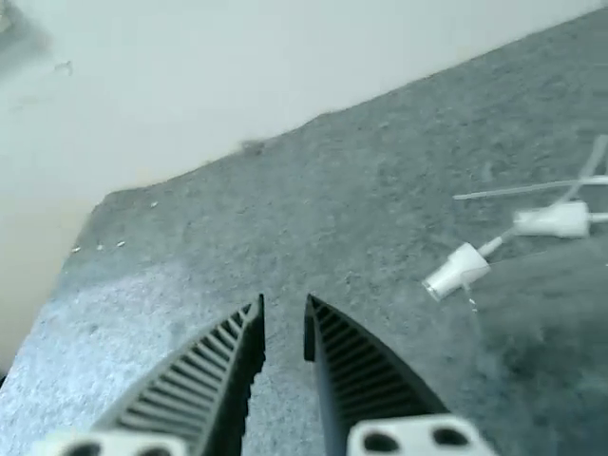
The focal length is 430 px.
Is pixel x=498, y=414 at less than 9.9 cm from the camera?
no
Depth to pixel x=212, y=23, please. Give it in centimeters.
42.3 cm
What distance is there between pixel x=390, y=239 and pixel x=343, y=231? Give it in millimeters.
35 mm
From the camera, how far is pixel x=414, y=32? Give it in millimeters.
425 mm
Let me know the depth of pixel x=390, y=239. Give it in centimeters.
28.6 cm
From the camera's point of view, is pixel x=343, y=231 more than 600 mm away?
no
